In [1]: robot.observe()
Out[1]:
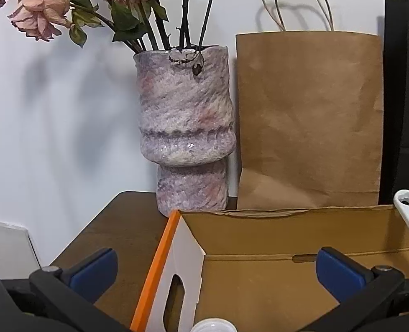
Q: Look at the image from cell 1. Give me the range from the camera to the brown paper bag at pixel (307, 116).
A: 15.5 inches
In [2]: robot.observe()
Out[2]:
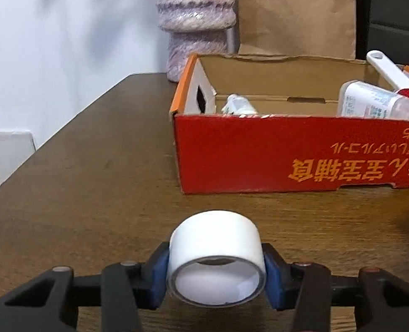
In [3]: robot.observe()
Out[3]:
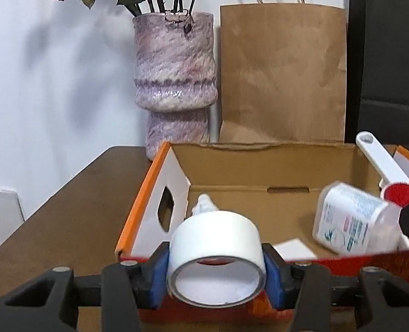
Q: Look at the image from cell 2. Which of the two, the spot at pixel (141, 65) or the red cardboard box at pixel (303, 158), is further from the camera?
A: the spot at pixel (141, 65)
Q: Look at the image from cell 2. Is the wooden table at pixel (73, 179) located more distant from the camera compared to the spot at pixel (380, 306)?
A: yep
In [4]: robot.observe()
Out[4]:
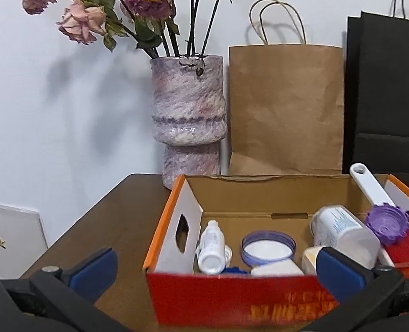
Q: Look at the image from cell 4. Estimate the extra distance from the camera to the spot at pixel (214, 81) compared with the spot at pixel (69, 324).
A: 17.2 inches
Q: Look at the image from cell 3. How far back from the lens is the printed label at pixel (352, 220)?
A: 9.9 inches
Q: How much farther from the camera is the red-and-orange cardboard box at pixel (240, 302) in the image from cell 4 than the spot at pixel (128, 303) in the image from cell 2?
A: 6.8 inches
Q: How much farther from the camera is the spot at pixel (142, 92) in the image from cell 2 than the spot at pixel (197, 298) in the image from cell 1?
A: 7.9 inches
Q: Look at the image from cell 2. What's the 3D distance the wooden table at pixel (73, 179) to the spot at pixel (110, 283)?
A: 8.7 inches
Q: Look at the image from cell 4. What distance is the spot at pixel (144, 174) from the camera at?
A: 25.9 inches
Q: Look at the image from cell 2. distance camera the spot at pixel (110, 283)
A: 3.4 inches
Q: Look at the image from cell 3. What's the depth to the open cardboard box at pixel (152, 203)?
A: 10.9 inches
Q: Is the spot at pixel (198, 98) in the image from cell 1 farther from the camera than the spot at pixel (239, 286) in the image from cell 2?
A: yep
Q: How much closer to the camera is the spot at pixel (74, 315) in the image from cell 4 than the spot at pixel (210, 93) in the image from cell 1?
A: 12.1 inches
